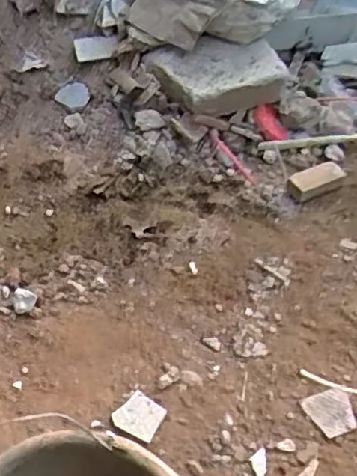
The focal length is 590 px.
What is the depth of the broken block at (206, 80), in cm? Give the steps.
Edges: (162, 92), (281, 60)
Actual size ≈ 27.1 cm
Apparent size = sqrt((281 - 162)^2 + (92 - 60)^2) = 123 px
Depth = focal length * actual size / apparent size = 590 * 27.1 / 123 = 130.0 cm
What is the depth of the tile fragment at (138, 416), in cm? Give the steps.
Edges: (111, 413), (153, 437)
Actual size ≈ 7.2 cm
Apparent size = sqrt((153 - 111)^2 + (437 - 413)^2) = 48 px
Depth = focal length * actual size / apparent size = 590 * 7.2 / 48 = 88.5 cm
